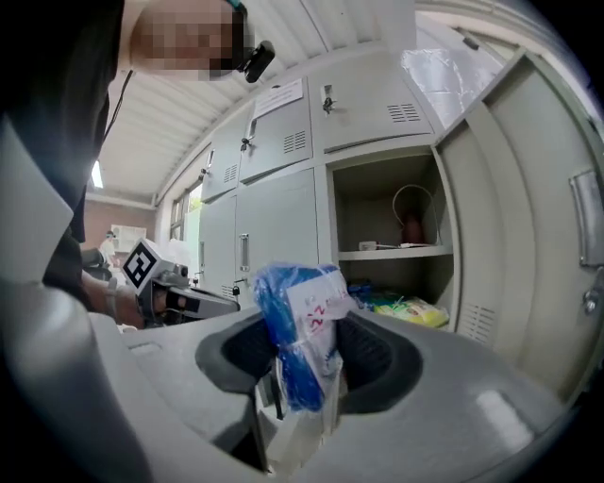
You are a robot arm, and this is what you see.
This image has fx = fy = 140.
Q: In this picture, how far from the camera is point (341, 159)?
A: 302 mm
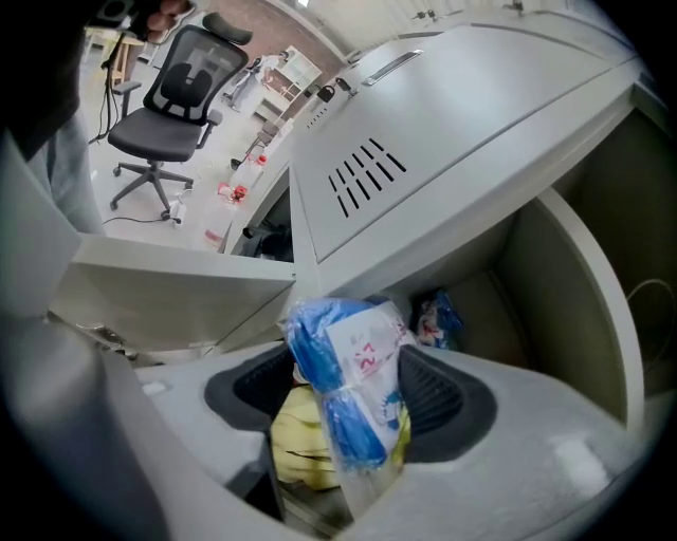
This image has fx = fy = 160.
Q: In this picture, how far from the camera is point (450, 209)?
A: 77 mm
